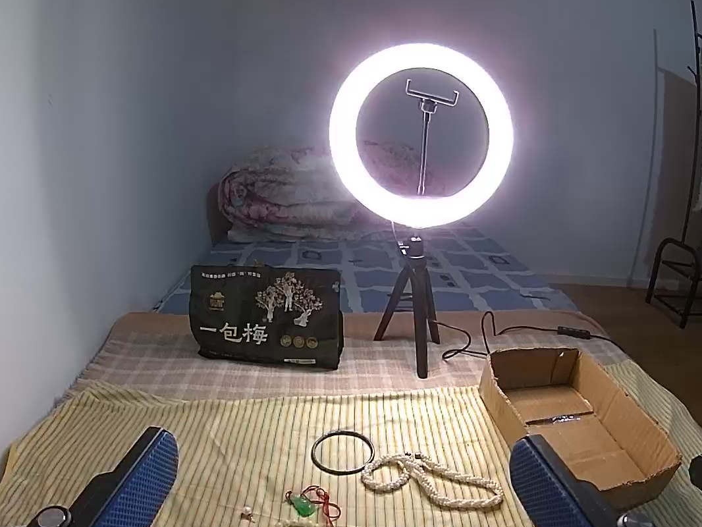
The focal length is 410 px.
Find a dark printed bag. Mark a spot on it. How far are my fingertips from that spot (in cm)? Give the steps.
Where the fingertips would meet: at (337, 425), depth: about 13.1 cm
Dark printed bag: at (265, 315), depth: about 59.5 cm
Ahead = object depth - fingertip depth = 59.5 - 13.1 = 46.4 cm
Right of the fingertips: about -10.7 cm
Down from the fingertips: about -4.1 cm
Total distance = sqrt(ahead^2 + right^2 + down^2) = sqrt(46.4^2 + (-10.7)^2 + (-4.1)^2) = 47.8 cm
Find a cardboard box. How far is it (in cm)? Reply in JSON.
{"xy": [558, 395], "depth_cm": 51.8}
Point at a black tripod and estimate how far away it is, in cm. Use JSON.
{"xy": [415, 270], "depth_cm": 58.9}
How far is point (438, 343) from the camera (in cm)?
68.5
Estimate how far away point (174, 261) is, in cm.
100.1
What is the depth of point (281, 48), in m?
1.449
